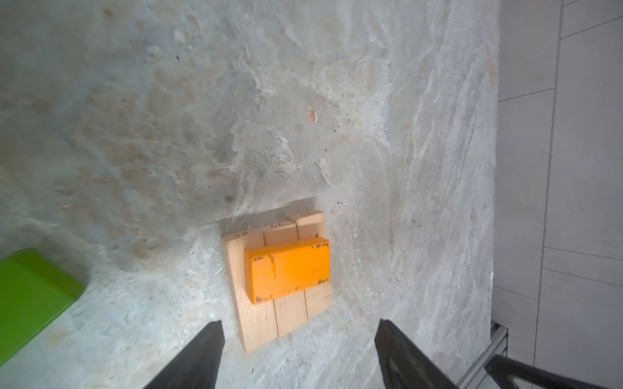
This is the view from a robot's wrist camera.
Measure longest side of the yellow block at (286, 268). Tell me briefly.
Answer: It comes to about 5.9 cm.
What's the minimum gripper opening that fits around the yellow block at (286, 268)? Tell me briefly.
Answer: Maybe 3.1 cm.
